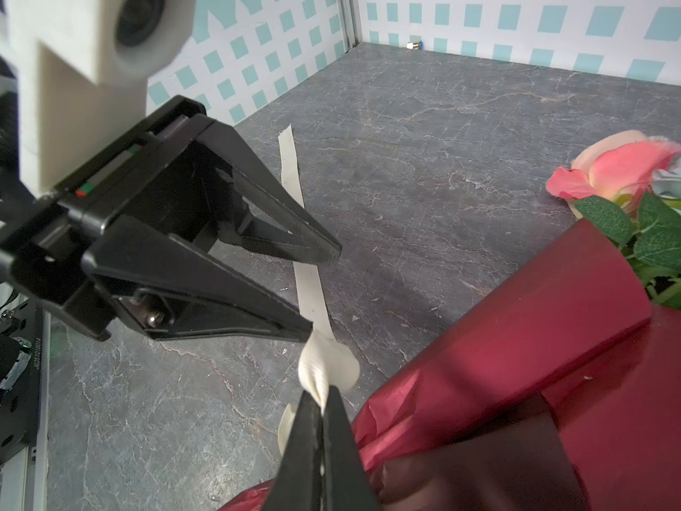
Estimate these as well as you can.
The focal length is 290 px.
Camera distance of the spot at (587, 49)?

0.402 metres

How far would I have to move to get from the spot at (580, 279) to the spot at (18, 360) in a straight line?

0.505 metres

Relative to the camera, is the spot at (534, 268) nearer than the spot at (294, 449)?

no

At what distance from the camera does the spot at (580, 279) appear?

0.174 metres

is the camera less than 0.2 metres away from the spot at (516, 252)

no

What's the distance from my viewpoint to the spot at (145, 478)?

0.217 metres

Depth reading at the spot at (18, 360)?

0.289 metres

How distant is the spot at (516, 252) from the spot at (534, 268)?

0.067 metres

